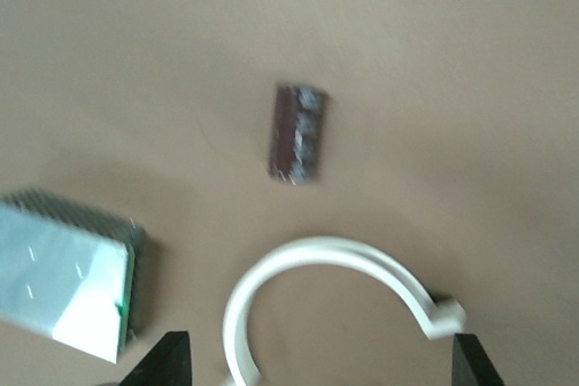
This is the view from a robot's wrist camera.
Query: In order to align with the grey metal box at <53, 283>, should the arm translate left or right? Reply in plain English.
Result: The side of the gripper that the grey metal box at <53, 283> is on is the left.
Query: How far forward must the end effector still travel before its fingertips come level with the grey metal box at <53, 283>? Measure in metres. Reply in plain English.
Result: The remaining forward travel before the fingers are even with the grey metal box at <53, 283> is 0.172 m.
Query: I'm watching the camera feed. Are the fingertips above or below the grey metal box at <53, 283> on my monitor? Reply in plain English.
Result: The fingertips appear below the grey metal box at <53, 283> in the picture.
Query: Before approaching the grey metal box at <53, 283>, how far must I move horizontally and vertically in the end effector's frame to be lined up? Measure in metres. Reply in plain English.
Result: To center the grey metal box at <53, 283> on the tool axis, the gripper moves 0.217 m left and 0.025 m down.
